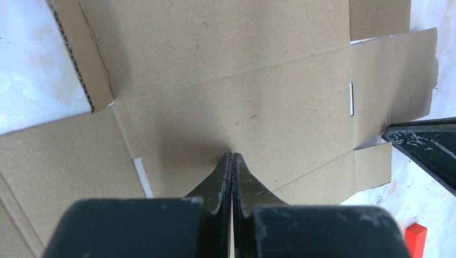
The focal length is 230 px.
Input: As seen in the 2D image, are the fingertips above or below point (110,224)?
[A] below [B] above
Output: [B] above
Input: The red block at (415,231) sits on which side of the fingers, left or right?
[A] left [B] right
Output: [B] right
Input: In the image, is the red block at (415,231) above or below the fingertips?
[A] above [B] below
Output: [B] below
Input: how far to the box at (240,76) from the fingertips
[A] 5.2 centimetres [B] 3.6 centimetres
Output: [A] 5.2 centimetres
